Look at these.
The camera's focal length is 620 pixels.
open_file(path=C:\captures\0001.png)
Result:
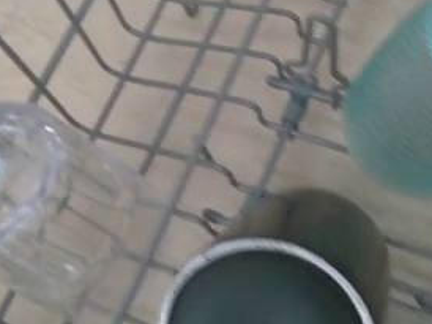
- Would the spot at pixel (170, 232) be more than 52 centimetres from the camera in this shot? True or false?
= false
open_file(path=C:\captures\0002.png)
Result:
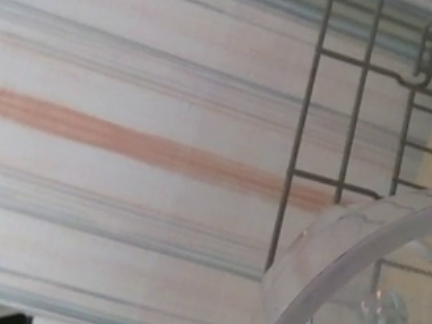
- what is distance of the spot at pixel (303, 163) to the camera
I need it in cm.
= 81.0
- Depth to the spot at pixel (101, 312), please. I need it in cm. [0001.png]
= 34.6
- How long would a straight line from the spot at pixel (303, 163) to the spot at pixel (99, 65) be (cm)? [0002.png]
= 28.5
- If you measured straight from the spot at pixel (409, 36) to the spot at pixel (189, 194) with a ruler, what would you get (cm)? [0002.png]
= 35.2
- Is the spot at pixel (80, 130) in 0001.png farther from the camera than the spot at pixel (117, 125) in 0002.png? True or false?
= false
